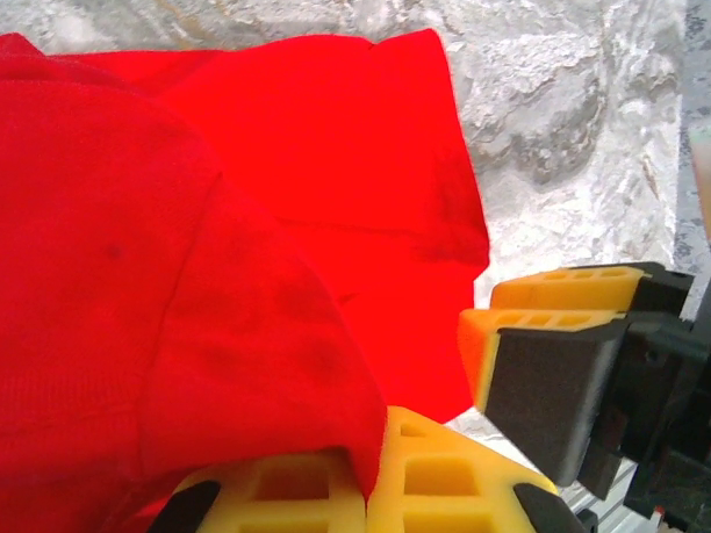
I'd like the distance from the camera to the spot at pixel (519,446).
16.1 cm

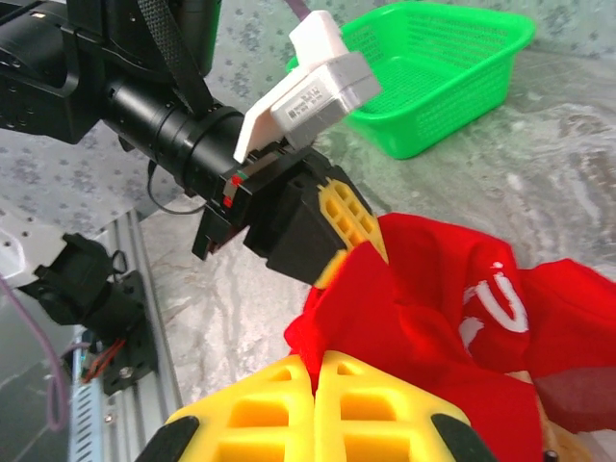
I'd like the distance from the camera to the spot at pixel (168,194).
77.8 cm

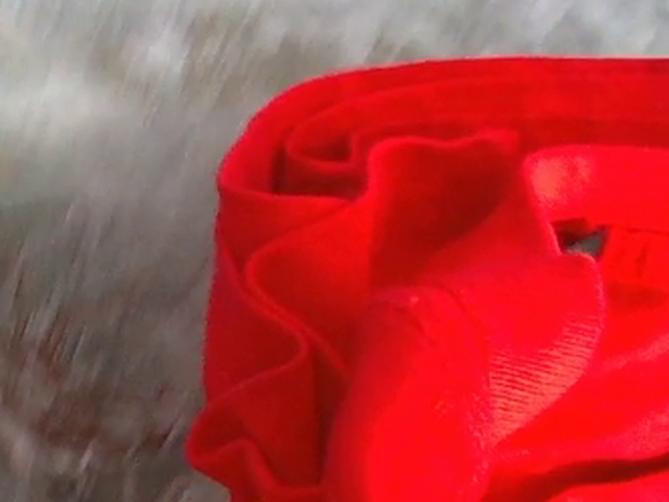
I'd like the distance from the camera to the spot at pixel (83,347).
16.9 cm

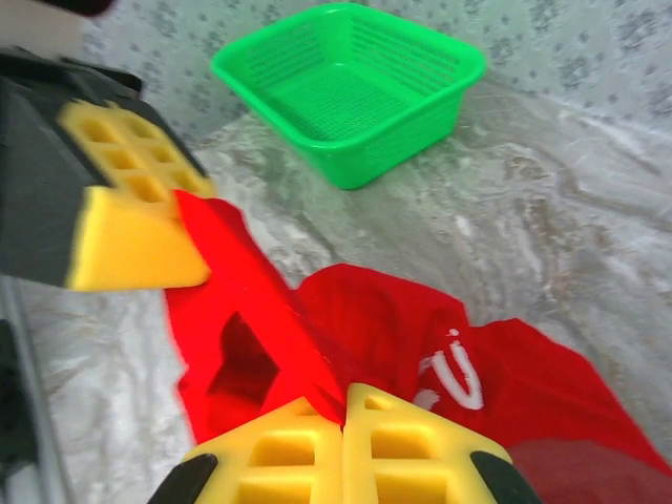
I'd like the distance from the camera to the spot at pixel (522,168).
49.7 cm

